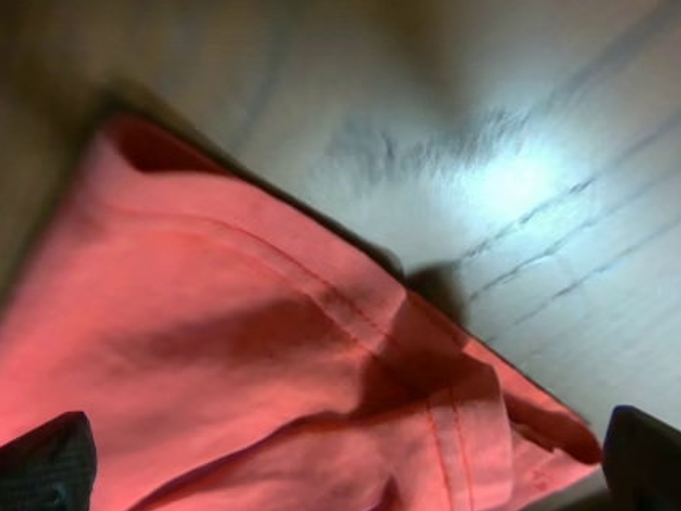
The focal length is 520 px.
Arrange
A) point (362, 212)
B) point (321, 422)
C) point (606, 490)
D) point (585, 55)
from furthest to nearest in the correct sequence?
point (606, 490)
point (321, 422)
point (362, 212)
point (585, 55)

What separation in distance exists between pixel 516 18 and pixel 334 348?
95mm

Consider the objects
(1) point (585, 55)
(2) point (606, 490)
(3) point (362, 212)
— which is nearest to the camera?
(1) point (585, 55)

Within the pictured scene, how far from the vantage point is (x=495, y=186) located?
0.122m

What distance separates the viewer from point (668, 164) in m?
0.119

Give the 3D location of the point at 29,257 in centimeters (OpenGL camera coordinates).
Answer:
(-7.8, 0.0, -13.0)

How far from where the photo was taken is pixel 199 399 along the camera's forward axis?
160mm

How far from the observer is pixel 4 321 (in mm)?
144

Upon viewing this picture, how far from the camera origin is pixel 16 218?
0.123 meters

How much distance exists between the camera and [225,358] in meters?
0.152

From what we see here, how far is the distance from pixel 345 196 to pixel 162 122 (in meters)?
0.043

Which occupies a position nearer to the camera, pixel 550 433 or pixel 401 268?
pixel 401 268

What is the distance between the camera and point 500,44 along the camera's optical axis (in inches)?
4.02

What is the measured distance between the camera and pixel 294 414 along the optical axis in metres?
0.162

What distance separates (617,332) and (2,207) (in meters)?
0.169

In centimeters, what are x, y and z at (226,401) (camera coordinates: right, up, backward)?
(-3.5, -4.5, -15.9)

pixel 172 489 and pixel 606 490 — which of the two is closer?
pixel 172 489

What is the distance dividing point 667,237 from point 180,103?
0.402 feet

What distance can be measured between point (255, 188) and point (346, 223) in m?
0.024

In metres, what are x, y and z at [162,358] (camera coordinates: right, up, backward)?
(-0.052, -0.030, -0.152)

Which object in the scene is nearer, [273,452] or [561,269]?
[561,269]

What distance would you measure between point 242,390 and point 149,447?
4.1 centimetres

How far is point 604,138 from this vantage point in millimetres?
115
